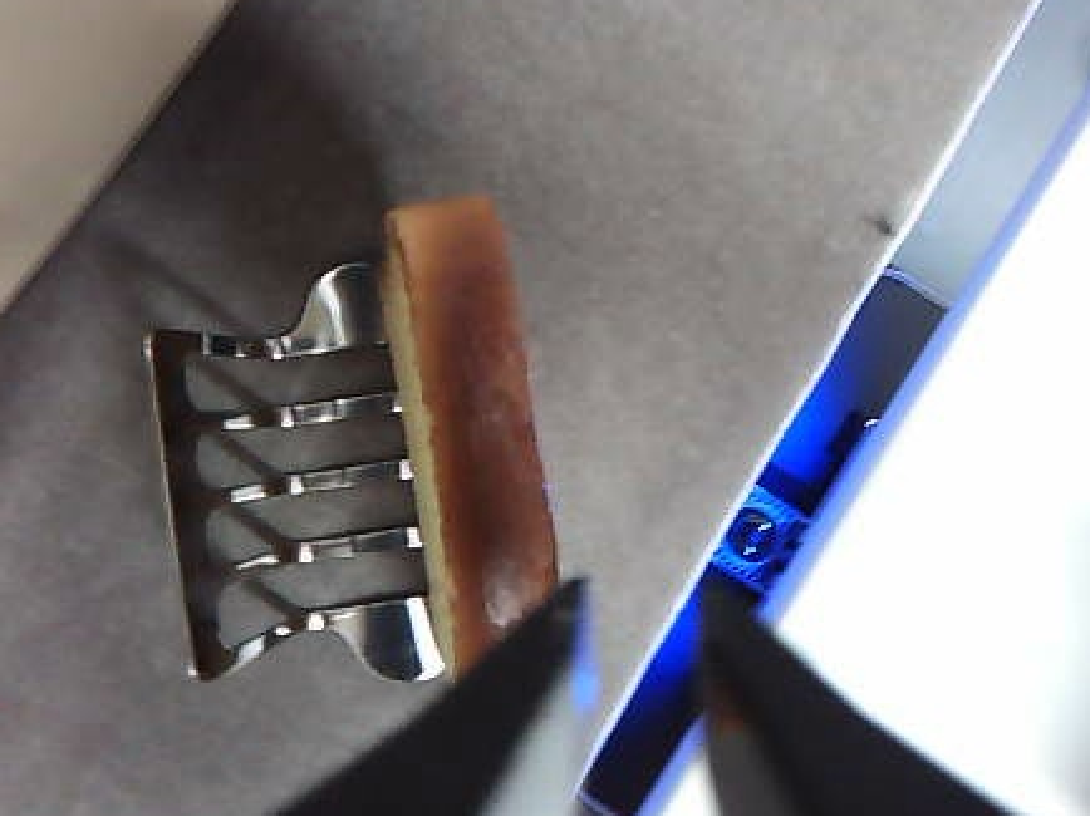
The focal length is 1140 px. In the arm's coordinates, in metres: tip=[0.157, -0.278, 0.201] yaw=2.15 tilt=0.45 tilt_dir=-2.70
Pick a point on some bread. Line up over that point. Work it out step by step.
Bread: pixel (453, 320)
Going straight down, the gripper lands at: (600, 535)
Offset right in the image ~ -0.028 m
Offset up in the image ~ 0.042 m
Image right, in the arm's axes = (cos(yaw), sin(yaw)) = (cos(2.15), sin(2.15)) = (-0.547, 0.837)
Image up, in the arm's axes = (-sin(yaw), cos(yaw)) = (-0.837, -0.547)
Move = offset right * image right + offset up * image up = -0.028 * (-0.547, 0.837) + 0.042 * (-0.837, -0.547) = (-0.020, -0.046) m
Goal = tip + move = (0.157, -0.278) + (-0.020, -0.046) = (0.137, -0.324) m
Length of the move = sqrt((-0.020)**2 + (-0.046)**2) = 0.050 m
Lined up before the move (within 0.02 m)? 0.050 >= 0.02, so no
